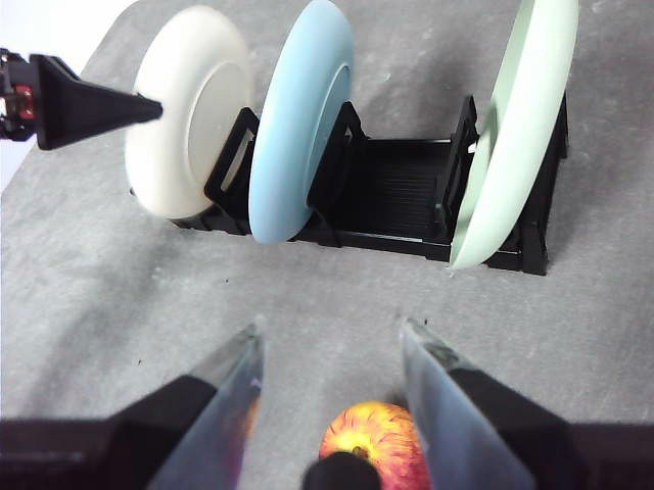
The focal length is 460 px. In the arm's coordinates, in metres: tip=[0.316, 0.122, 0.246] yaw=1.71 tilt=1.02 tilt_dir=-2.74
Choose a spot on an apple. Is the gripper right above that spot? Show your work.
Apple: pixel (374, 438)
Going straight down, the gripper lands at: (463, 461)
Error right in the picture ~ -0.043 m
Error up in the picture ~ 0.006 m
Picture right, in the arm's axes = (cos(yaw), sin(yaw)) = (cos(1.71), sin(1.71)) = (-0.139, 0.990)
Picture up, in the arm's axes = (-sin(yaw), cos(yaw)) = (-0.990, -0.139)
Move = error right * picture right + error up * picture up = -0.043 * (-0.139, 0.990) + 0.006 * (-0.990, -0.139) = (0.000, -0.043) m
Target = tip + move = (0.316, 0.122) + (0.000, -0.043) = (0.316, 0.079) m
Length of the move = sqrt(0.000**2 + (-0.043)**2) = 0.043 m
Lined up (within 0.02 m)? 0.043 >= 0.02, so no
